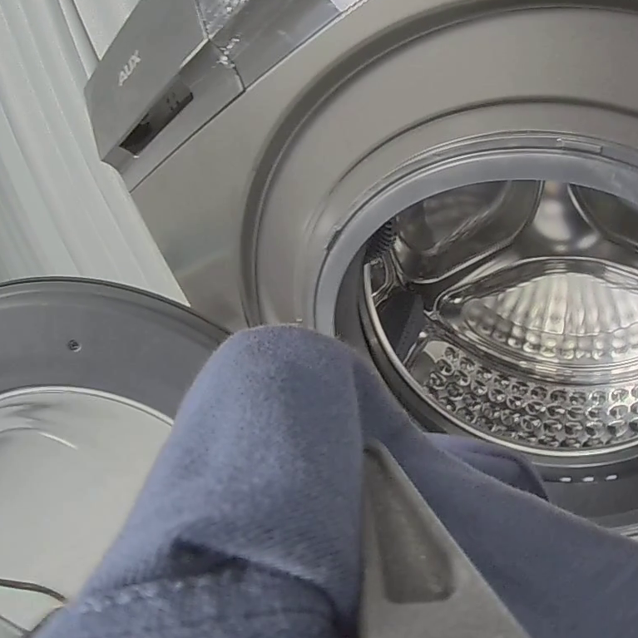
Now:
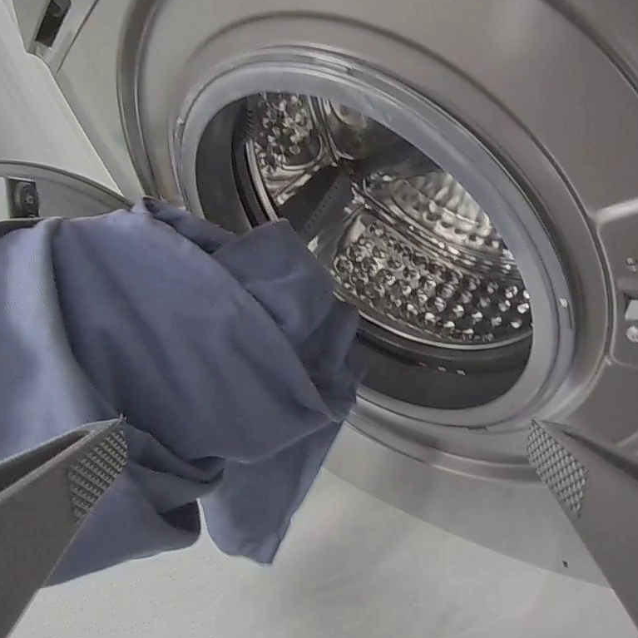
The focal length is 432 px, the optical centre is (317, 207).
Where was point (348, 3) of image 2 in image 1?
[596, 86]
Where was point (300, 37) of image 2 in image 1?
[533, 123]
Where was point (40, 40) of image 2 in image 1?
[126, 145]
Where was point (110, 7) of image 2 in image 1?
[263, 98]
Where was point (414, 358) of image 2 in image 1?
[558, 475]
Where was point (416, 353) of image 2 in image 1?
[559, 468]
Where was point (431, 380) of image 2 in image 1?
[588, 492]
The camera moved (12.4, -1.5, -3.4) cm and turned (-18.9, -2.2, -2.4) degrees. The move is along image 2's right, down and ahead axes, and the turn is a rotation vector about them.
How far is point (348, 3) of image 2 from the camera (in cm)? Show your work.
Same point in image 1: (596, 86)
Lens distortion: too large to triangulate
Depth by eye ≈ 17.7 cm
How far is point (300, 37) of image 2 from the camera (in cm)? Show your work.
Same point in image 1: (533, 123)
Lens distortion: too large to triangulate
Depth by eye ≈ 20.5 cm
